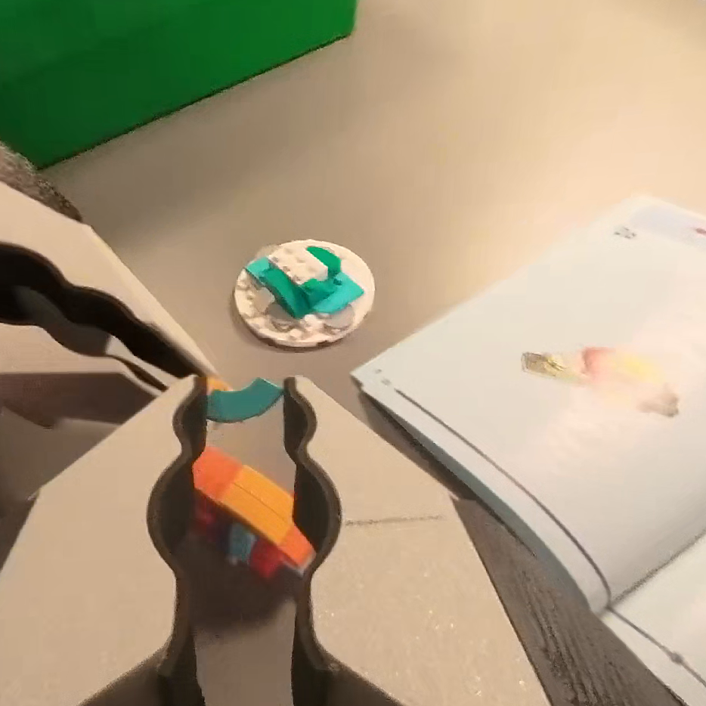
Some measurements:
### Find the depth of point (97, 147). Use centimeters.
Somewhere near 36.7 cm.

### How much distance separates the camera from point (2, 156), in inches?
Around 7.3 in.

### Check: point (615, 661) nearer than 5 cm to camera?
no

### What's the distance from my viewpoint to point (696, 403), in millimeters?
It's roughly 241 mm from the lens.

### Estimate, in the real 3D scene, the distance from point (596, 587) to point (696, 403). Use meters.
That's roughly 0.081 m.

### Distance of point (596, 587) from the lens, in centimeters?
20.0 cm, roughly.

